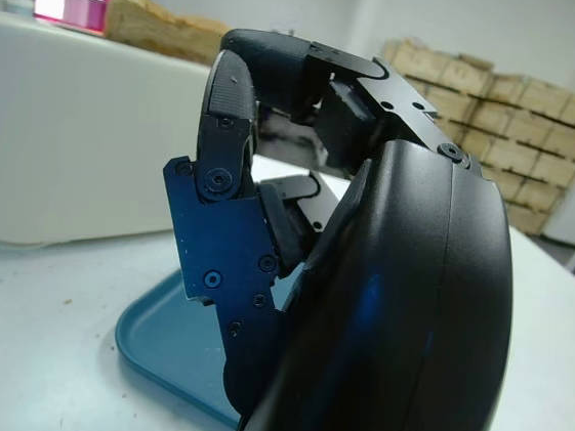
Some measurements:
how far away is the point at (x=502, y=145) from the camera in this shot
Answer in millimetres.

Its depth is about 2807 mm.

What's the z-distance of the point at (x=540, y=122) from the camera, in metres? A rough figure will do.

Roughly 2.65 m.

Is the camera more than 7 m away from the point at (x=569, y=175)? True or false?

False

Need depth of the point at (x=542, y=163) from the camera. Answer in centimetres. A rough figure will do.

The camera is 290 cm from the point at (x=542, y=163).

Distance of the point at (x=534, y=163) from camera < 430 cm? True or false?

True

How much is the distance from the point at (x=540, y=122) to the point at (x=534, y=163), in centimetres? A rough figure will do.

Close to 43 cm.

